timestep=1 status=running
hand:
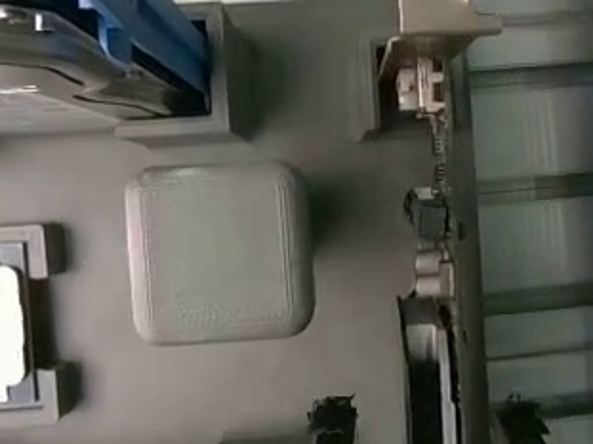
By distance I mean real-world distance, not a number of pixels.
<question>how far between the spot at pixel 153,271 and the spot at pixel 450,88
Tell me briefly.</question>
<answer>roughly 9 centimeters</answer>
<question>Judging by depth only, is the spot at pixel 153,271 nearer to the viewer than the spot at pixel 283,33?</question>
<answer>yes</answer>
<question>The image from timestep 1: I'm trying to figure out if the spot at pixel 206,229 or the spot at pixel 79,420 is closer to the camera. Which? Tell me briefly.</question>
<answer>Going with the spot at pixel 206,229.</answer>
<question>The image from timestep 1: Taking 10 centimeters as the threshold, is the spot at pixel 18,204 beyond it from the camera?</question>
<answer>yes</answer>
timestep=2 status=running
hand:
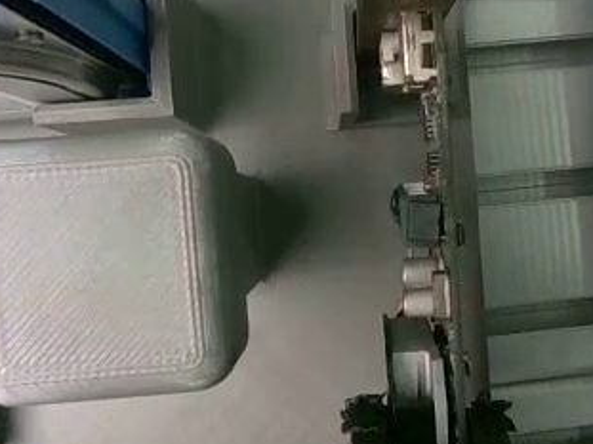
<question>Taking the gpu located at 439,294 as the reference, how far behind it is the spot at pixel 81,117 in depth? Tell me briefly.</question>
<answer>3 centimeters, approximately.</answer>
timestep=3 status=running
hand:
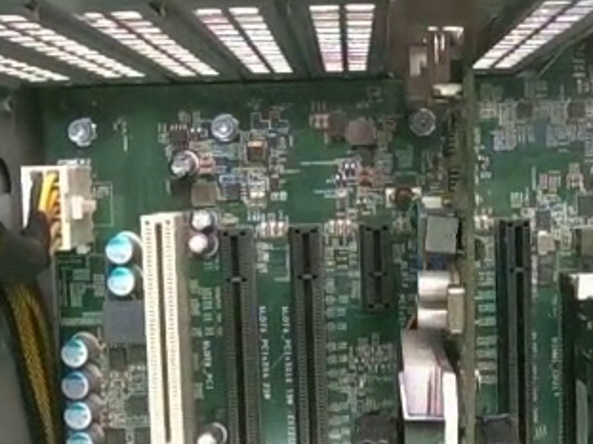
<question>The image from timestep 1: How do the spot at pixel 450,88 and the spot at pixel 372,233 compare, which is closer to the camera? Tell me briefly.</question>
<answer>The spot at pixel 450,88.</answer>
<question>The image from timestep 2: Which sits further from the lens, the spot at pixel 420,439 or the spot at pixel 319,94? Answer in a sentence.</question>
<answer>It would be the spot at pixel 319,94.</answer>
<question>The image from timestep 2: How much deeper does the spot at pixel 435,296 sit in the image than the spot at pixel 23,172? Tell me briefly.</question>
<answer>About 7 centimeters further away.</answer>
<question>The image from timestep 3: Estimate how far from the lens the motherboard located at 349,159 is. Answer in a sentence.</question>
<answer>I'd say 22 centimeters.</answer>
